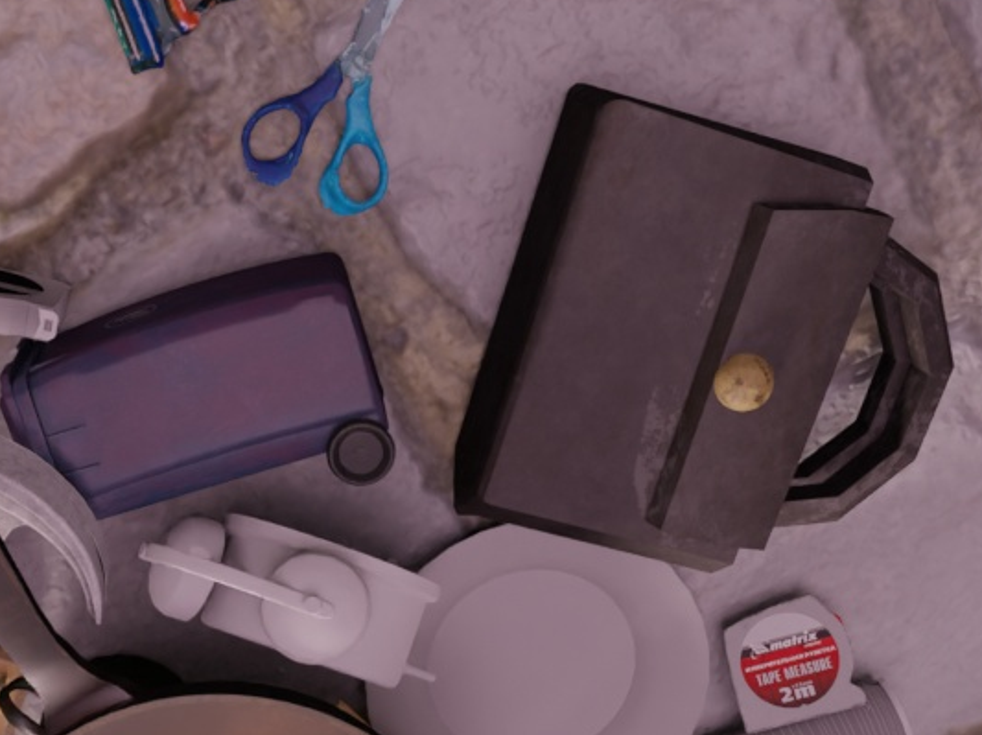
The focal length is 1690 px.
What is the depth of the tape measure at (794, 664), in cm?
84.7
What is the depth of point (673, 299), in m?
0.708
